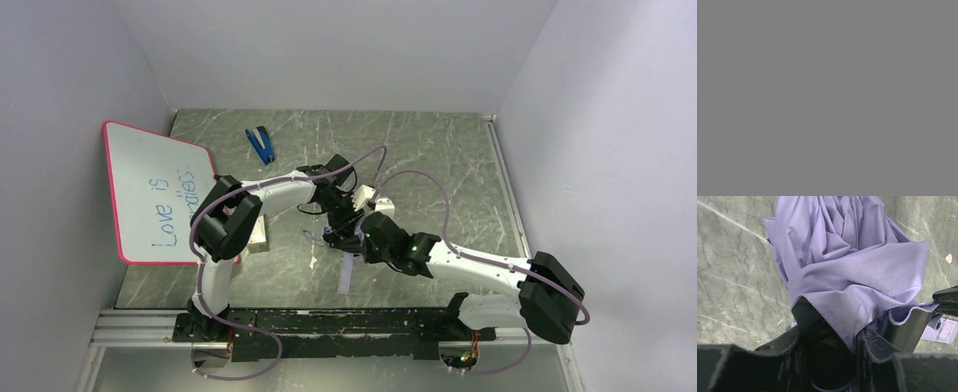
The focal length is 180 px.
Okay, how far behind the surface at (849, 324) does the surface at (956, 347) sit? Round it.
Around 12 centimetres.

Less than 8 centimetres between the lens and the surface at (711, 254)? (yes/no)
No.

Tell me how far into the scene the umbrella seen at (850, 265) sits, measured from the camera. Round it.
Around 9 centimetres.

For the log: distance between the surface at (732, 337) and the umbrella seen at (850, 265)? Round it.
Around 12 centimetres.

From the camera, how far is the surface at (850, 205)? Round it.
Around 10 centimetres.

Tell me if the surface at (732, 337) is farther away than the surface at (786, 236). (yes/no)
Yes.

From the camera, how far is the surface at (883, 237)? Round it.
Around 10 centimetres.

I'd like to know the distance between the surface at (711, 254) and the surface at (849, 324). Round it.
Around 11 centimetres.

